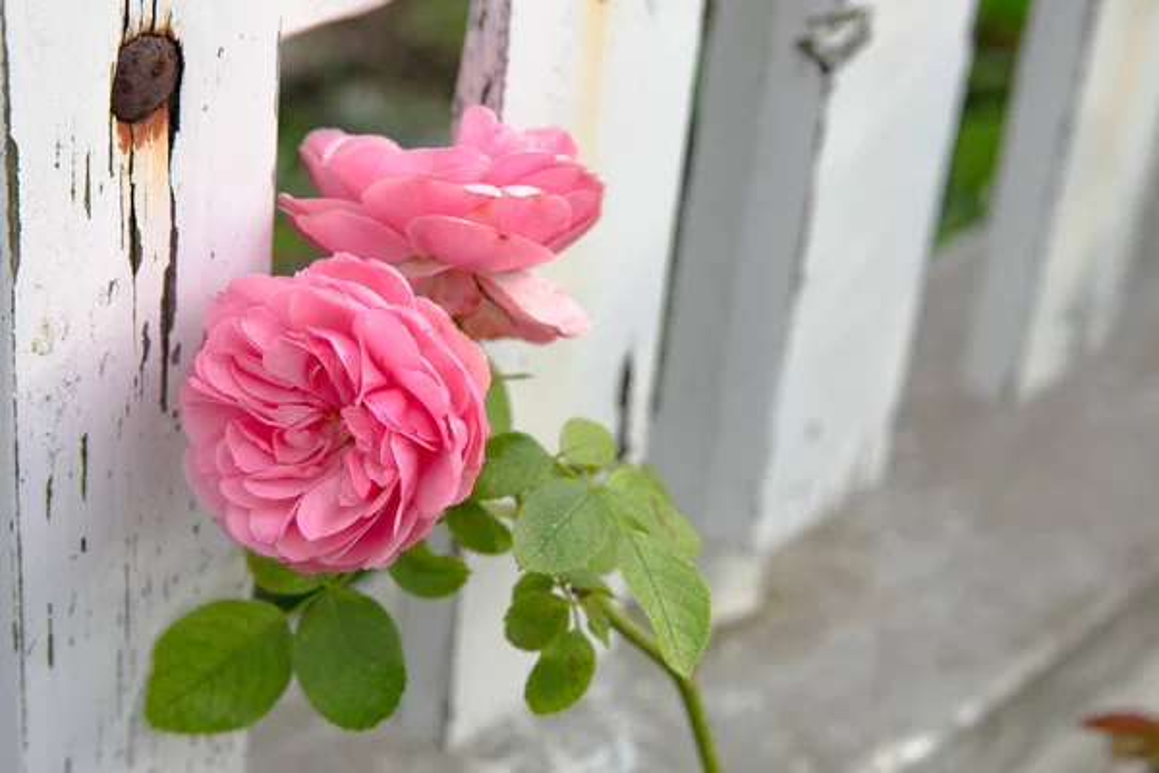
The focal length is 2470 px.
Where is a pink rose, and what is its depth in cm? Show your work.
Location: (458, 219)
Opposite edges: (311, 176), (566, 246)
Size in the image = √((566 − 311)² + (246 − 176)²) = 264 px
Actual size ≈ 6.0 cm
Depth = focal length × actual size / size in the image = 2470 × 6.0 / 264 = 56.1 cm
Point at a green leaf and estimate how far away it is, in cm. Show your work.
Location: (219, 667)
Opposite edges: (147, 719), (284, 619)
Size in the image = √((284 − 147)² + (719 − 619)²) = 170 px
Actual size ≈ 4.2 cm
Depth = focal length × actual size / size in the image = 2470 × 4.2 / 170 = 61.0 cm
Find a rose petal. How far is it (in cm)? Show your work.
Location: (474, 246)
Opposite edges: (406, 232), (553, 257)
Size in the image = √((553 − 406)² + (257 − 232)²) = 149 px
Actual size ≈ 3.3 cm
Depth = focal length × actual size / size in the image = 2470 × 3.3 / 149 = 54.7 cm
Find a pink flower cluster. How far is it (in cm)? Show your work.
Location: (379, 341)
Opposite edges: (240, 542), (541, 128)
Size in the image = √((541 − 240)² + (542 − 128)²) = 512 px
Actual size ≈ 11.3 cm
Depth = focal length × actual size / size in the image = 2470 × 11.3 / 512 = 54.5 cm
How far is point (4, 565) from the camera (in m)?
0.574
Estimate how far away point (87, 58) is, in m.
0.528
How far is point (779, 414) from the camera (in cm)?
80.0
